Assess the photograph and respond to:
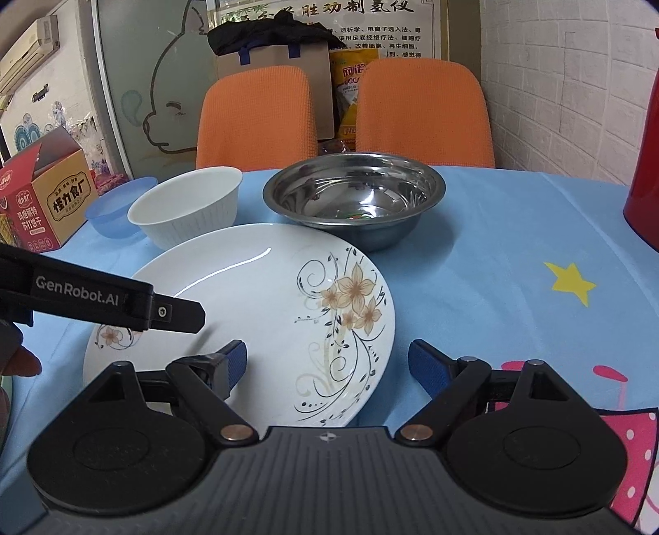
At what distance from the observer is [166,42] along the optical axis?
0.99 metres

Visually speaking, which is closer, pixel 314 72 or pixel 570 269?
pixel 570 269

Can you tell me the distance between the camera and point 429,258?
8.69 inches

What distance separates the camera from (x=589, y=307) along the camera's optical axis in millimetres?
162

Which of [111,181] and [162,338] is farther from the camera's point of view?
[111,181]

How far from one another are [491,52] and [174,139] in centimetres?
147.3

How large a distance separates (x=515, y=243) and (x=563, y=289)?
61 mm

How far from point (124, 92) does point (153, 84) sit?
8.10 inches

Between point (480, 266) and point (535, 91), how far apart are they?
2.481ft

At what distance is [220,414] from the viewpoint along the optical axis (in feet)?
0.20

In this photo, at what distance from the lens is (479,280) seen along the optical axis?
197 millimetres

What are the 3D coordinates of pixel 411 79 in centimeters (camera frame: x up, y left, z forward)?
(49.4, -21.3, 67.7)

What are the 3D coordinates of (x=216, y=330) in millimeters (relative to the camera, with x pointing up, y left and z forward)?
(-39, 71, 182)

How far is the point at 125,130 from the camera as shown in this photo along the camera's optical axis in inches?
50.28

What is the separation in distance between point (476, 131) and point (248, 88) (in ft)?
2.04

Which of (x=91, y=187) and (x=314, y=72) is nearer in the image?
(x=91, y=187)

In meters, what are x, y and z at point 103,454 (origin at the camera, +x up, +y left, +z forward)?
(-0.036, 0.044, 0.039)

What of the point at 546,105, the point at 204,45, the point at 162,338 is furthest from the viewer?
the point at 204,45

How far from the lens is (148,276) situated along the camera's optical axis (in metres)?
0.19

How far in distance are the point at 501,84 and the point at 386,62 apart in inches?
17.90

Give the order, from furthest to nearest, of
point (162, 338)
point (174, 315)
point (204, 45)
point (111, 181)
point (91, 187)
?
point (111, 181) > point (204, 45) > point (91, 187) > point (162, 338) > point (174, 315)

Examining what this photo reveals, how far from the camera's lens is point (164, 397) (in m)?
0.08

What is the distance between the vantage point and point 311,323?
178mm
